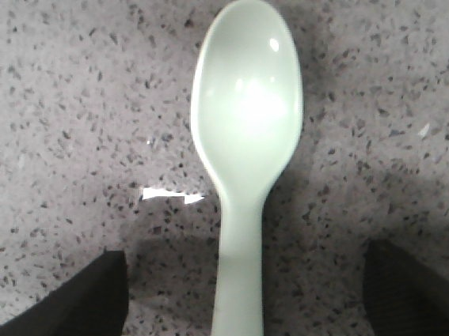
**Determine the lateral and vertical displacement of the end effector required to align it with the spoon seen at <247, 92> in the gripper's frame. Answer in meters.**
right 0.001 and up 0.052

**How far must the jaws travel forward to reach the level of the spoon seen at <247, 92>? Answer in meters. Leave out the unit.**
0.012

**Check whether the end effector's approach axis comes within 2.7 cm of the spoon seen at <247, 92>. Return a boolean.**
False

